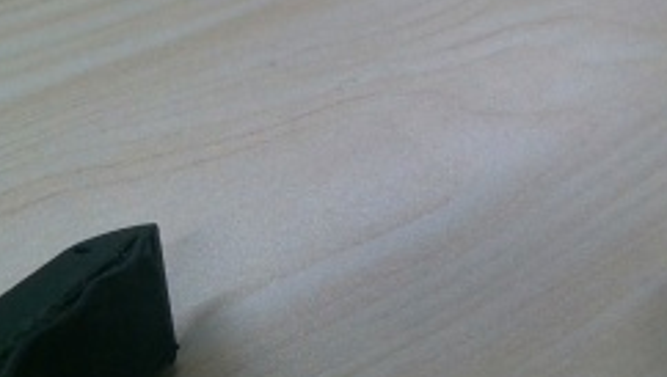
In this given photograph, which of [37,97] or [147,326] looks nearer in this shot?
[147,326]

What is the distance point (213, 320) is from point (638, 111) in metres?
0.088

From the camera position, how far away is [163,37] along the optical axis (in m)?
0.133

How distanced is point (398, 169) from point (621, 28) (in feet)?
0.192

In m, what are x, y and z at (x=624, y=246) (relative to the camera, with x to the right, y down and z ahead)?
(0.051, 0.010, 0.099)

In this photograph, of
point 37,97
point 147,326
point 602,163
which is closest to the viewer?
point 147,326

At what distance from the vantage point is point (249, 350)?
98 millimetres

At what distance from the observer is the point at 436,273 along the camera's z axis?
100 millimetres

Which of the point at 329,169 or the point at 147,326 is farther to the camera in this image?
the point at 329,169

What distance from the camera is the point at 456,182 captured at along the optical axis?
109 millimetres

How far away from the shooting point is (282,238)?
0.107 meters

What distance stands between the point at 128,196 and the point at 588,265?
0.083m

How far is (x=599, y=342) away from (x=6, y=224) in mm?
106

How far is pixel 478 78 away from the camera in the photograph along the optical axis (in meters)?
0.119

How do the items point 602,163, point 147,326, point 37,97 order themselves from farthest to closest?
1. point 37,97
2. point 602,163
3. point 147,326

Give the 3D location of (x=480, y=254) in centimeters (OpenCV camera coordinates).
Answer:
(2.6, 1.1, 10.1)

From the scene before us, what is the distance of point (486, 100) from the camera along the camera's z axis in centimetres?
11.7

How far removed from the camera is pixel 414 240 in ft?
0.341

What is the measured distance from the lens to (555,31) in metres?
0.123

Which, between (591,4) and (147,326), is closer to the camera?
(147,326)

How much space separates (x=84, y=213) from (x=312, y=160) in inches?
1.66

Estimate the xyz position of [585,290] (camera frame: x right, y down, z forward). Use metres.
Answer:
(0.043, 0.017, 0.096)

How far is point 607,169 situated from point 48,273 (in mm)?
91
